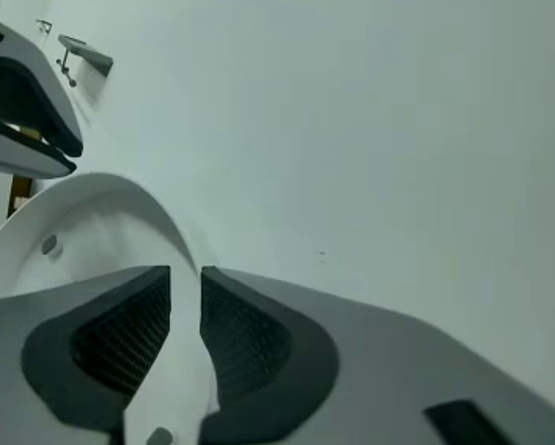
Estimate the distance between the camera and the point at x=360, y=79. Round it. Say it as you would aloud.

eighteen centimetres

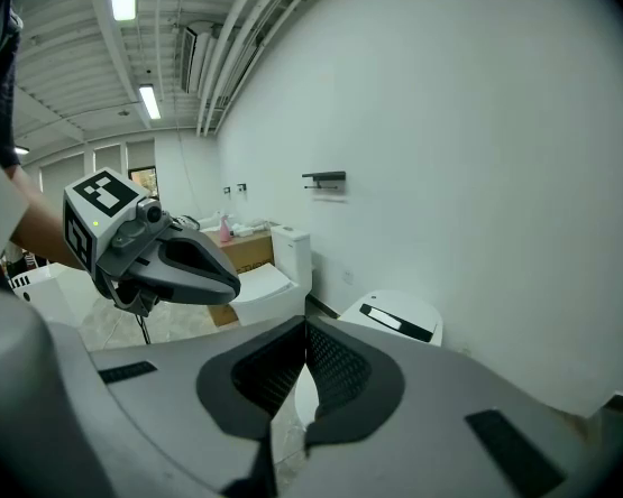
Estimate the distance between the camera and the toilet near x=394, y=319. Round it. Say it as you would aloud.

sixty-three centimetres

